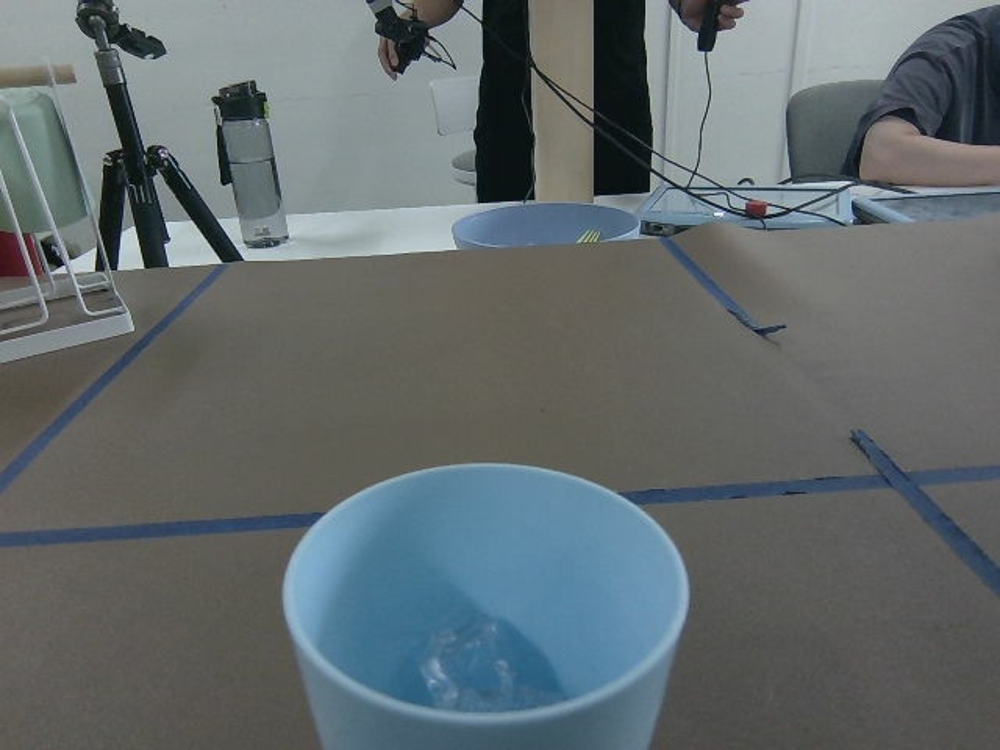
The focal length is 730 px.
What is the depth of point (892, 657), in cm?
22.4
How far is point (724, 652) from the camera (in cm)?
23.0
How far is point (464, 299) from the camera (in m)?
0.543
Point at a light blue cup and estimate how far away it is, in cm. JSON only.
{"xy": [539, 553], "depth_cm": 17.3}
